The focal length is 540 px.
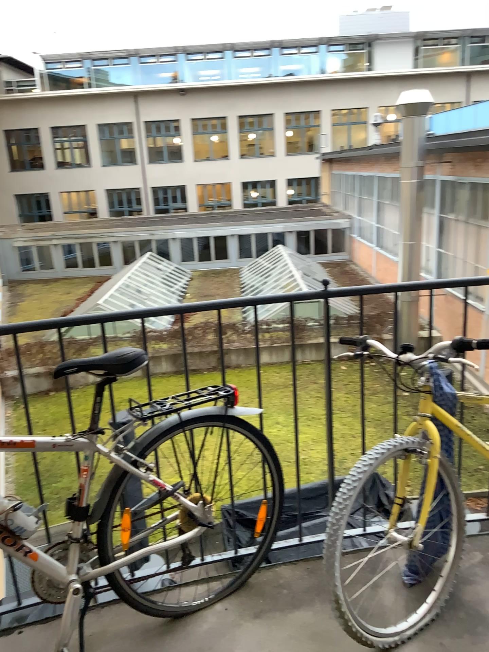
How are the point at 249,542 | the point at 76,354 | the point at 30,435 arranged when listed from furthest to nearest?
the point at 249,542
the point at 76,354
the point at 30,435

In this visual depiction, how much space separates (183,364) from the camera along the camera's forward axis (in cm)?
183

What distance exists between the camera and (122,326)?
1775 millimetres

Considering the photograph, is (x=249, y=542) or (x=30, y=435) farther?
(x=249, y=542)

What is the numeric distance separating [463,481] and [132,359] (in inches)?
47.9

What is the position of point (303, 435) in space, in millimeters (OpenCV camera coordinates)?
(222, 433, 2010)

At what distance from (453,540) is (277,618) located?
26.0 inches

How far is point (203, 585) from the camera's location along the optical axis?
1901mm

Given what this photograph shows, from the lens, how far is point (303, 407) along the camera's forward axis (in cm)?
199

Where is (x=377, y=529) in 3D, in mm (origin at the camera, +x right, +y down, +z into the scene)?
(489, 773, 1983)

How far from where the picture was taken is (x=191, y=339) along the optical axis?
1839mm

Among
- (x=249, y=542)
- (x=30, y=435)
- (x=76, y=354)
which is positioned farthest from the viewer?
(x=249, y=542)

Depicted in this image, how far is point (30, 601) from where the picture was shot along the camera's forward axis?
166 centimetres

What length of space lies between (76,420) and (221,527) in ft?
2.26

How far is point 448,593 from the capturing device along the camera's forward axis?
184cm

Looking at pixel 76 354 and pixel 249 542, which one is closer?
pixel 76 354

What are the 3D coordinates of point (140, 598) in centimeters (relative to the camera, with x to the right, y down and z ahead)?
(-35, 95, 183)

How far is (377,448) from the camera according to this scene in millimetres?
1702

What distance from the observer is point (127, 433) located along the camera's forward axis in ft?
5.39

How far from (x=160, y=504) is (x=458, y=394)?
1069 millimetres

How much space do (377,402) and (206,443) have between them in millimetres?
661

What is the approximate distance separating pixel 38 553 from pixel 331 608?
2.93 feet
